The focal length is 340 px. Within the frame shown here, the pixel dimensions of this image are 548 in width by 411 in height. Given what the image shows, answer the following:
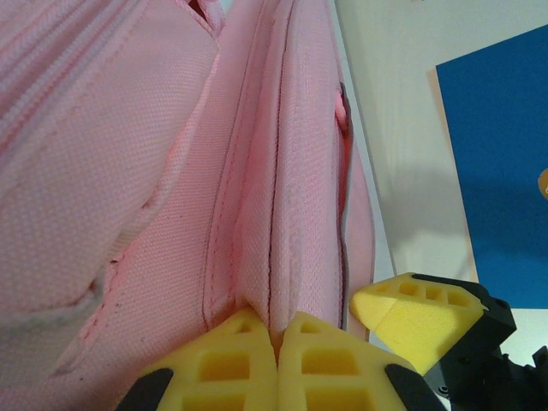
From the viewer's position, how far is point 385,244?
23.50 inches

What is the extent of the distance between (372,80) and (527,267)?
40.6 centimetres

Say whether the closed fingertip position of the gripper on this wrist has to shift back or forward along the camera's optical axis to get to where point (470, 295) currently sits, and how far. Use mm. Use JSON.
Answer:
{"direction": "forward", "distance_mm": 82}

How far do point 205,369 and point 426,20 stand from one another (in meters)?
0.652

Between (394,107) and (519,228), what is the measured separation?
283mm

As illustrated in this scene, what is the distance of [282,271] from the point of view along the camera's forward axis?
8.1cm

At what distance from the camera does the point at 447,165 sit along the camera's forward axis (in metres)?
0.570

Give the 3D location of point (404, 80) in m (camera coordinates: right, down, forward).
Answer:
(0.228, -0.217, 0.588)

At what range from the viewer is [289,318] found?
0.080m

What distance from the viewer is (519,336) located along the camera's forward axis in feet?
1.798

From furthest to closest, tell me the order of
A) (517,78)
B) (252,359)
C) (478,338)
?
(517,78), (478,338), (252,359)

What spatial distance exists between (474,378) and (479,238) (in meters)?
0.453

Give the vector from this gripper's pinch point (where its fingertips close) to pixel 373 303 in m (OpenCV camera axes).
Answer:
(0.051, 0.018, 0.083)

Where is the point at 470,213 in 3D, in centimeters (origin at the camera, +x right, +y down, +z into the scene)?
(32.8, 1.7, 56.1)

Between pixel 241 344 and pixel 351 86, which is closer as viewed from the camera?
pixel 241 344

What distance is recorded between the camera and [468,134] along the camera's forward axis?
0.546 m

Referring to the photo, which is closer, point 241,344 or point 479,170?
point 241,344

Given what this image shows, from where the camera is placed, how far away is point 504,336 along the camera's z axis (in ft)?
0.530

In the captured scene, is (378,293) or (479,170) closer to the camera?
(378,293)

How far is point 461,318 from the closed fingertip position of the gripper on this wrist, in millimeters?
118

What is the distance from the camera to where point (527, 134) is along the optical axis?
1.651 feet

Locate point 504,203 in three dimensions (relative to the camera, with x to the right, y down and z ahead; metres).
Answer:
(0.367, 0.000, 0.532)

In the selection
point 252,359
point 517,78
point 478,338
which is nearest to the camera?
point 252,359

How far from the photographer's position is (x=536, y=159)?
0.502m

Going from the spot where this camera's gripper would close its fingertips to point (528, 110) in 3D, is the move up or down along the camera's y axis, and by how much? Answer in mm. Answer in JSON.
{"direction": "up", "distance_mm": 174}

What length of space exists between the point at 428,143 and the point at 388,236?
0.186 m

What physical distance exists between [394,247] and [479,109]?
275 millimetres
